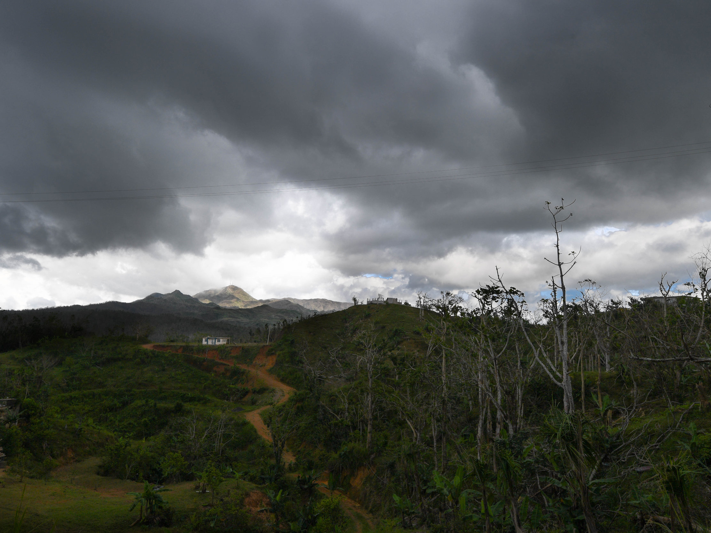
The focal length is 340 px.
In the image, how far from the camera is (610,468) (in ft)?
22.4

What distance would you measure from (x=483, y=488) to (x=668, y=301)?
1410 centimetres

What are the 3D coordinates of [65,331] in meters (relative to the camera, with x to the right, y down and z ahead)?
(-56.17, 12.86, 69.34)

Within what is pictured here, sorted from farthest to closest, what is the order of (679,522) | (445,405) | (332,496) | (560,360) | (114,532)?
(560,360) → (332,496) → (445,405) → (114,532) → (679,522)

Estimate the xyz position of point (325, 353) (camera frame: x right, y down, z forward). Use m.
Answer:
(-4.31, 12.98, 50.39)

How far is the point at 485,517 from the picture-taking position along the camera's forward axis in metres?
7.16

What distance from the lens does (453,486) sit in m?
8.34

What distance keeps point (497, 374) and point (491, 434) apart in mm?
1782

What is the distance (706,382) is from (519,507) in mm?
16426

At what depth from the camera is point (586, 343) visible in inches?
857

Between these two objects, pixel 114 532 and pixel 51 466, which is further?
pixel 51 466

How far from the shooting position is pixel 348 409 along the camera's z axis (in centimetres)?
2728

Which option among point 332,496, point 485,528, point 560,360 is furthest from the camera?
point 560,360

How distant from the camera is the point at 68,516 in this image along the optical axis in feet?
39.8

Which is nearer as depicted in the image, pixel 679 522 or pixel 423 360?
pixel 679 522

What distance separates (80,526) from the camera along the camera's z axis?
460 inches

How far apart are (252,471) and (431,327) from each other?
1457cm

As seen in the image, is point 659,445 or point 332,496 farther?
point 332,496

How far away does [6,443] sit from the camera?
736 inches

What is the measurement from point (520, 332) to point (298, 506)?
17.3 meters

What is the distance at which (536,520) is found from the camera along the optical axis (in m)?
6.79

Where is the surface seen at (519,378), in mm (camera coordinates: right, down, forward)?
(6167, 4226, 12474)

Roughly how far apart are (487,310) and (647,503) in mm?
7322
